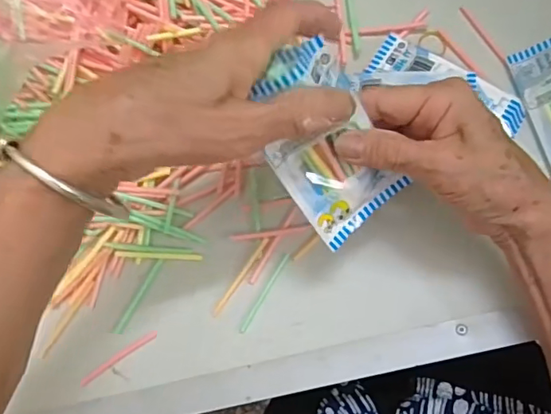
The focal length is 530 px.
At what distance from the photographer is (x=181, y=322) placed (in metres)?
0.39

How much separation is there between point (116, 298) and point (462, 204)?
10.22 inches

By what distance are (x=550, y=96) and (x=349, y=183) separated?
6.63 inches

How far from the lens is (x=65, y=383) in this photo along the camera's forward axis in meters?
0.40

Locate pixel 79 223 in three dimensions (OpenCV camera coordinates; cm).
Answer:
(-8.4, 0.9, 25.0)

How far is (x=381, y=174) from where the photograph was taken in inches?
12.36

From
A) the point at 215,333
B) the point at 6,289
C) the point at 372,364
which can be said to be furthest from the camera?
the point at 215,333

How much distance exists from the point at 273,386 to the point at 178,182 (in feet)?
0.53

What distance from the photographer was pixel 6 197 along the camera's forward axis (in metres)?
0.23

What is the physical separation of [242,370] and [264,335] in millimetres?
29

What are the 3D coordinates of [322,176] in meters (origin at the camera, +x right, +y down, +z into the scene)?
(0.028, -0.016, 0.301)

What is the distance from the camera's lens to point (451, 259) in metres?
0.34

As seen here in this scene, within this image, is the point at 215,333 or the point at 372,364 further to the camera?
the point at 215,333

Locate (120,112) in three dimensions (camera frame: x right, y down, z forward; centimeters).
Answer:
(-5.9, -3.6, 22.7)

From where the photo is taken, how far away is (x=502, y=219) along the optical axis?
0.887 feet

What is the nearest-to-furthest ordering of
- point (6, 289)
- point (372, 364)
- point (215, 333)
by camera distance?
point (6, 289) → point (372, 364) → point (215, 333)

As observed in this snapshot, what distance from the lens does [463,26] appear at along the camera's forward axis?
0.38m

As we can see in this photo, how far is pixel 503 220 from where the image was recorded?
27.0 centimetres

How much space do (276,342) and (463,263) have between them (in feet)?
0.46

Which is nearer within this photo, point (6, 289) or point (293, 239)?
point (6, 289)

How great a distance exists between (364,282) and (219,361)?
11.6 centimetres

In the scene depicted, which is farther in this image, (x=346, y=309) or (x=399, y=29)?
(x=399, y=29)

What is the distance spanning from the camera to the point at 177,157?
0.24 metres
